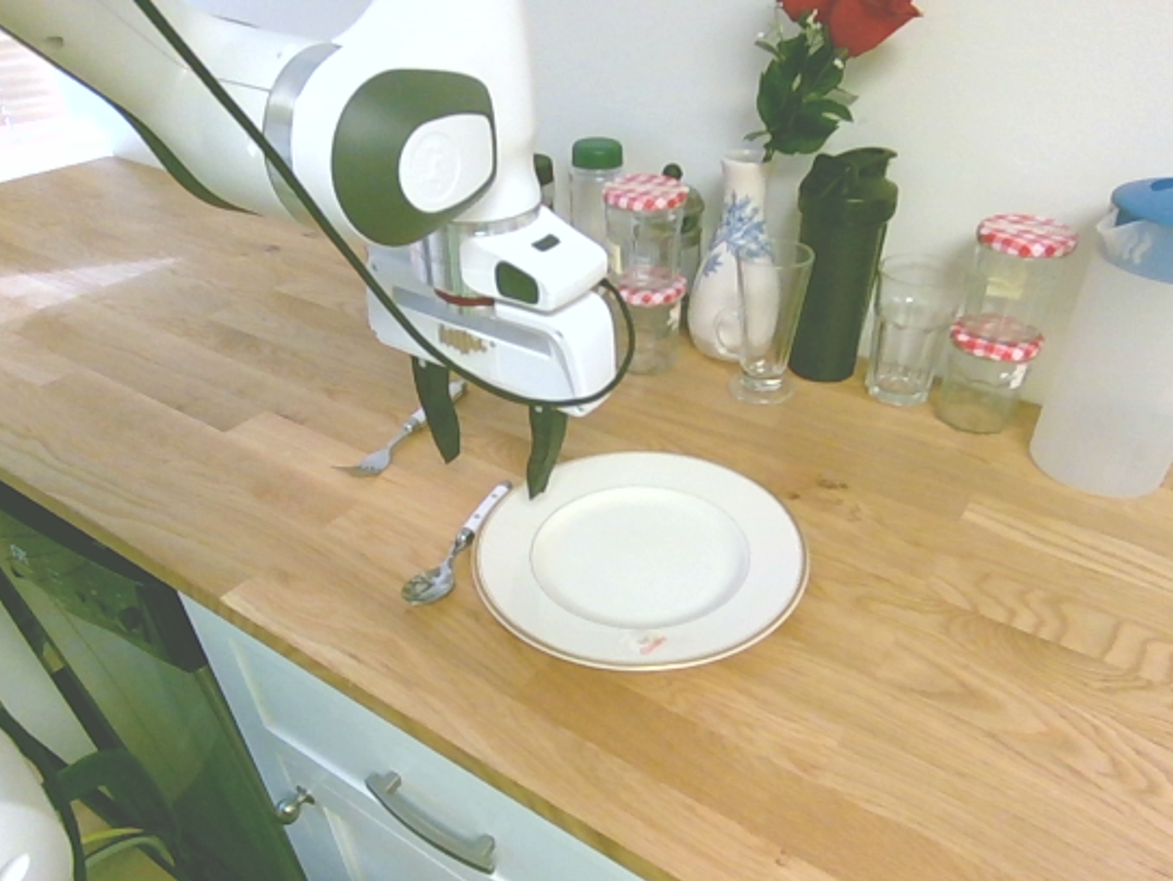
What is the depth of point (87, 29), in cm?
38.0
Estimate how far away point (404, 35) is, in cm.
42.2
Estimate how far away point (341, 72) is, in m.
0.405
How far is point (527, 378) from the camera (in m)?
0.582
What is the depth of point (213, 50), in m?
0.435
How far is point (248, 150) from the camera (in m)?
0.431
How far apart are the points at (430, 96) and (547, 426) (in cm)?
24.2
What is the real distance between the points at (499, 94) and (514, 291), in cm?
10.8
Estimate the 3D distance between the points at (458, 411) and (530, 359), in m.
0.130
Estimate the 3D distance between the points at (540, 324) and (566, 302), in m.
0.028
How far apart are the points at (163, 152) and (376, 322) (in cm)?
19.5
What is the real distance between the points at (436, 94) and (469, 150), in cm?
3.3
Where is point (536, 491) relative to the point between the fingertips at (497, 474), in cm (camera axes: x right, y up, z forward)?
3.4, -1.5, -3.2
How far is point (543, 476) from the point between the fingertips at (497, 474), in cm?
5.6
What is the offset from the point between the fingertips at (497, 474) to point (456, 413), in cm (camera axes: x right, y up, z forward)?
-3.2, 4.8, -0.7
